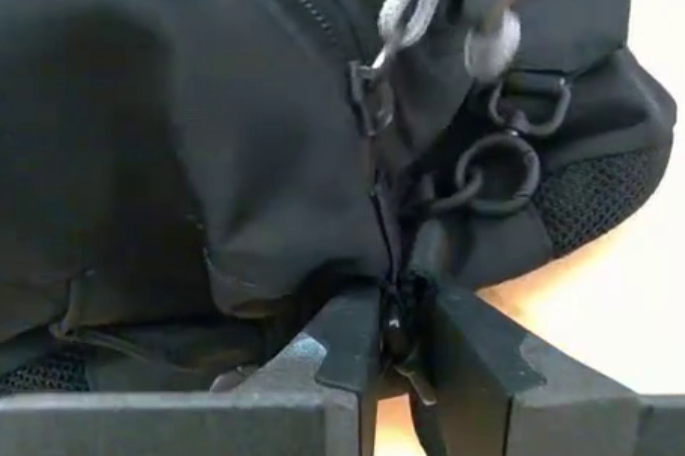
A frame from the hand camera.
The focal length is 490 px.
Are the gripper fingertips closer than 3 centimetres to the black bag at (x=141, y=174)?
No.

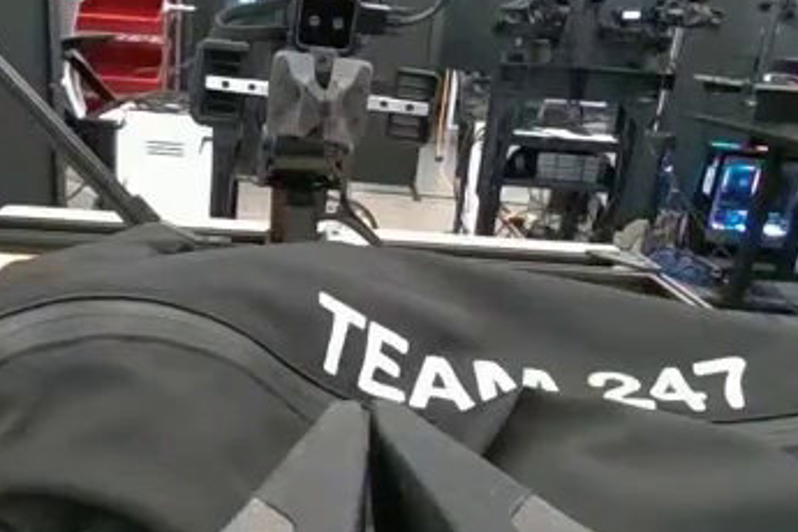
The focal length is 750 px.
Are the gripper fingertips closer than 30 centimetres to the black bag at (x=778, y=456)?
Yes.

